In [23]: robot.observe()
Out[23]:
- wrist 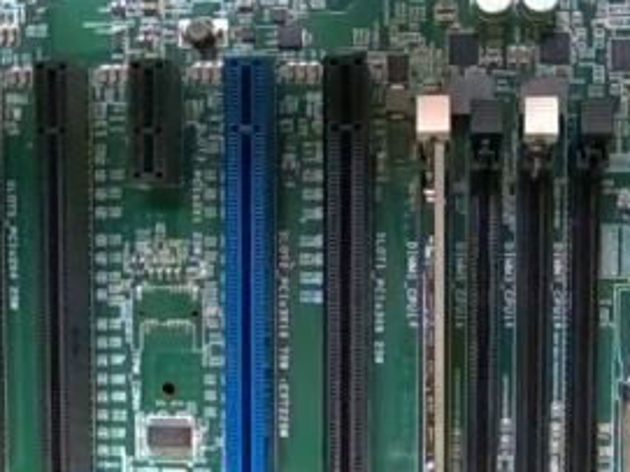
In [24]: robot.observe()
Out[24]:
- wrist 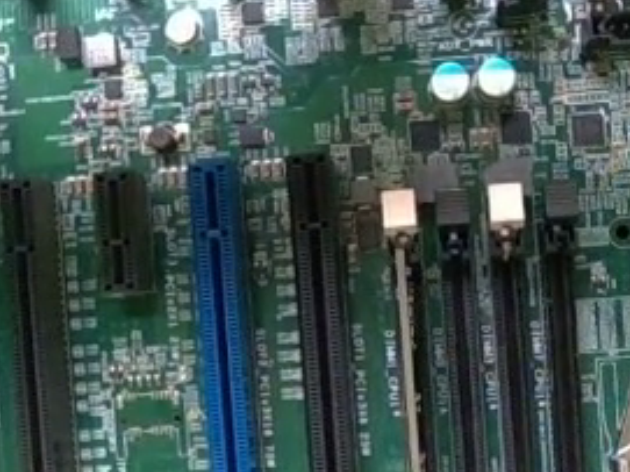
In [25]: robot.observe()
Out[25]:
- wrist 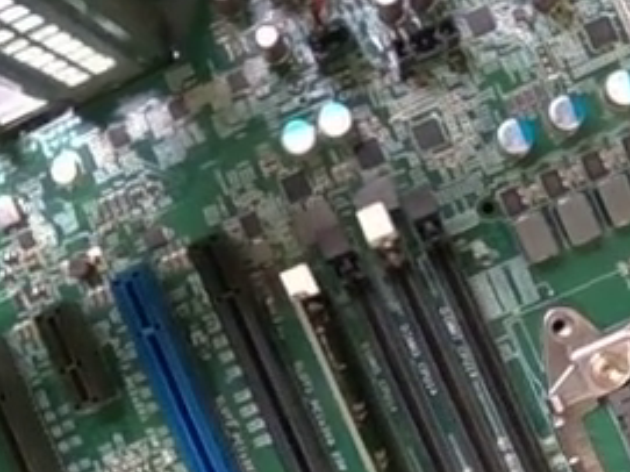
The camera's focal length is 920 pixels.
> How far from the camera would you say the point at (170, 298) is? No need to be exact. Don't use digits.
Twenty-two centimetres
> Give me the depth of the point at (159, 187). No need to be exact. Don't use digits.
Twenty-three centimetres
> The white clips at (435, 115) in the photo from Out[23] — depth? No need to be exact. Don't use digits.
Seventeen centimetres
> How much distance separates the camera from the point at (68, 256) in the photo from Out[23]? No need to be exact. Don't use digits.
Twenty centimetres
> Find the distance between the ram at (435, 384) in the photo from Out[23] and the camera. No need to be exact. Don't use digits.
Nineteen centimetres
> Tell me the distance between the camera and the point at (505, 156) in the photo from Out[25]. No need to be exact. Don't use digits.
Twenty-one centimetres
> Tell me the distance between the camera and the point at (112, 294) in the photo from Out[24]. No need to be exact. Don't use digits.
Twenty centimetres
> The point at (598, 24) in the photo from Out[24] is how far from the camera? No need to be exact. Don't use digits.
Eighteen centimetres
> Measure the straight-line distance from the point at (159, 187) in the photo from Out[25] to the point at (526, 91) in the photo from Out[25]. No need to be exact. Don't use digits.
Nine centimetres
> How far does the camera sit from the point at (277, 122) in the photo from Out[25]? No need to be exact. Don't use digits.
Twenty-two centimetres
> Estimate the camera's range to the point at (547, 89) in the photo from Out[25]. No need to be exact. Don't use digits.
Twenty-one centimetres
